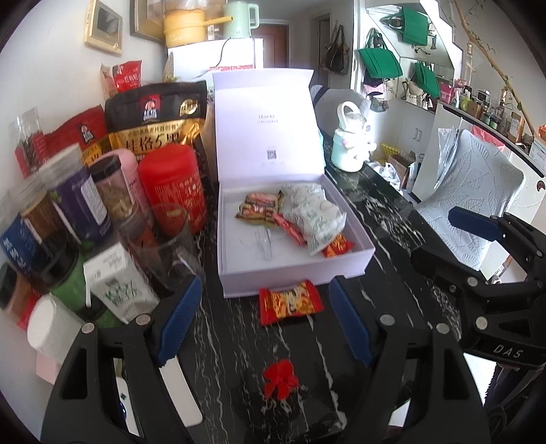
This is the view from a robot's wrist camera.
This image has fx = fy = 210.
[request] Checking: how far is point 350,177 from my camera right now? Measure in centimetres. Tell me briefly.
[reply] 53.7 cm or so.
[request] Range to the red canister? Measure in centimetres. Tell me briefly. (Use "not visible" if it's out of view.)
[reply] Approximately 30.2 cm.
[request] Depth to the white gift box, please. Measure in centimetres. Tell me briefly. (Use "not visible" if it's out of view.)
[reply] About 27.0 cm from the camera.
[request] I want to know how far point 393,303 is from the camera. Measure in centimetres. Tell me briefly.
[reply] Its depth is about 26.1 cm.
[request] Locate a small red bow and estimate the distance from the camera (centimetres). (Use "not visible" if it's out of view.)
[reply] 282,379, 17.7 cm
